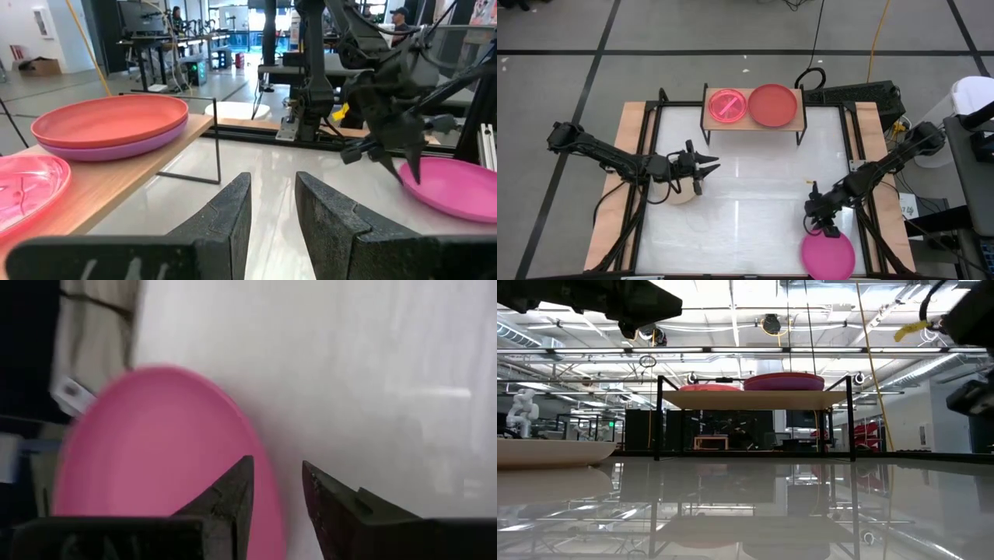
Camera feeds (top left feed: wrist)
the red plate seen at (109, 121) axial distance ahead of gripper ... 30.0 centimetres
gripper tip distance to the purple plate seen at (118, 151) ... 24.4 centimetres
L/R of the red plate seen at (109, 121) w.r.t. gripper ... Left
